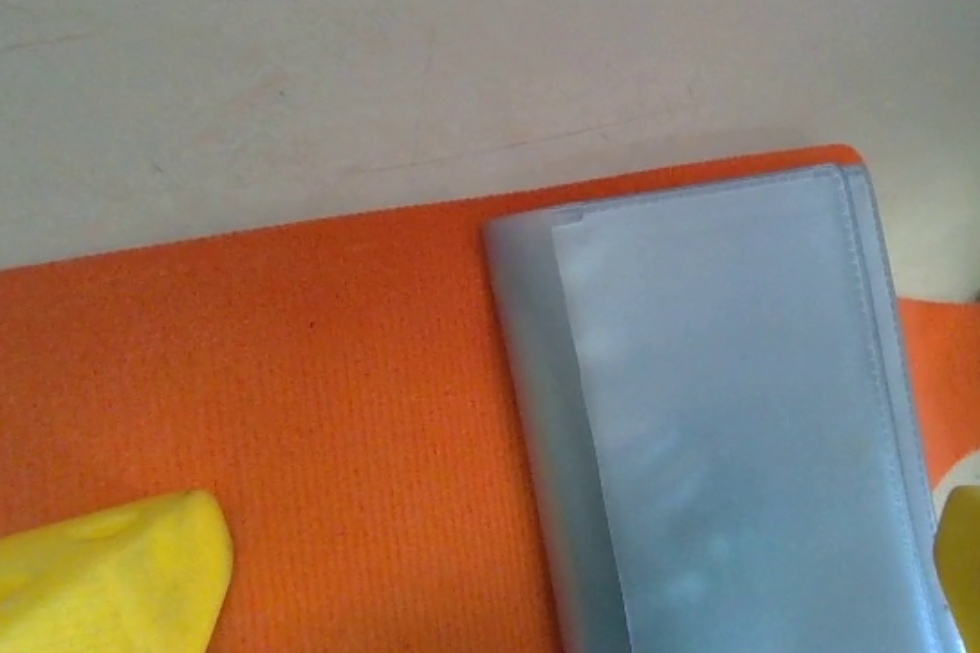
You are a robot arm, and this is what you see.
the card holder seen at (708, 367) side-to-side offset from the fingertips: Right by 2.1 centimeters
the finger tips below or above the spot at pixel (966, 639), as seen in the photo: Above
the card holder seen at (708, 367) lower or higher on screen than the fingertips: Higher
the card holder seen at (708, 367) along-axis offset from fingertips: 2.8 centimeters
